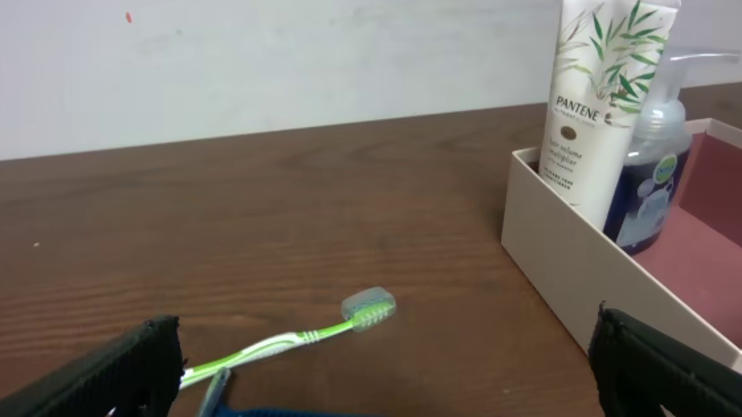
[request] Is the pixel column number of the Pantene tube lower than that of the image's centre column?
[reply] No.
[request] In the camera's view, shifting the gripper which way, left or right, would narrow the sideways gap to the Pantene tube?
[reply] Right.
